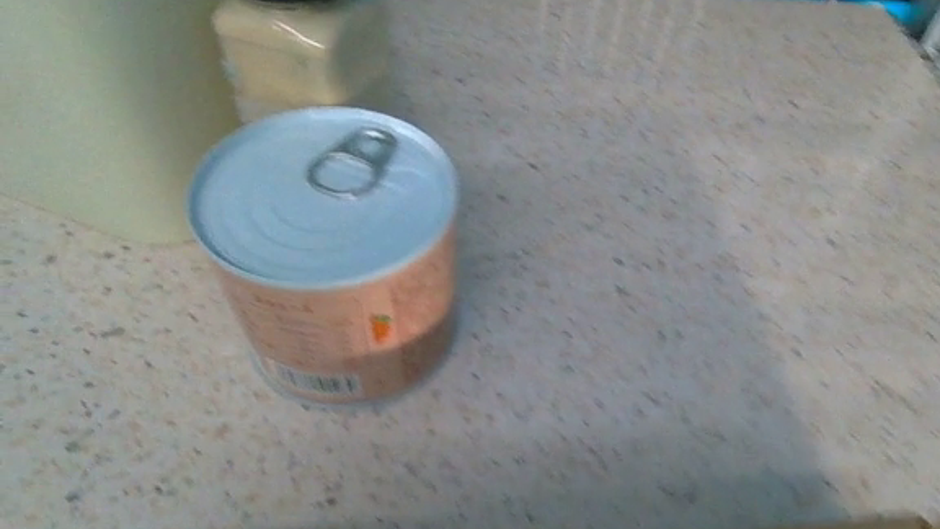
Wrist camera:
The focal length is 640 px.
Considering only the image's vertical axis, the way the small jar seen at (294, 36) lies from the tin can seen at (327, 257) is up.
To be horizontally centred in the photo, the tin can seen at (327, 257) would need to move right.
